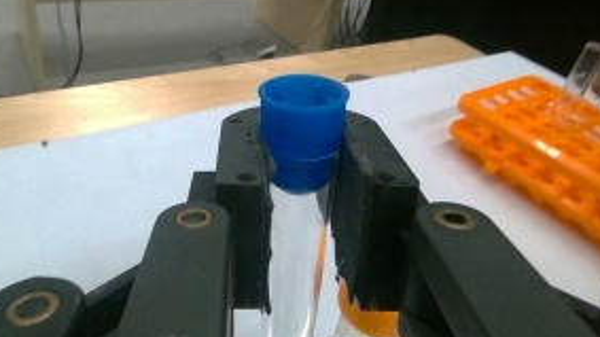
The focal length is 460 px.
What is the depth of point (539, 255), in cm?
31.5
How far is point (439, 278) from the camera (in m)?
0.064
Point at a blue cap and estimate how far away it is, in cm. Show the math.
Pixel: (312, 151)
Edge pixels: (261, 133), (342, 133)
Apparent size = 342 − 261 = 81 px
True size ≈ 1.7 cm
Depth = focal length × true size ÷ apparent size = 460 × 1.7 ÷ 81 = 9.7 cm
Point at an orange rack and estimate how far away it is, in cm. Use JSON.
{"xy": [571, 153], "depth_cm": 34.1}
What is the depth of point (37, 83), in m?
1.558
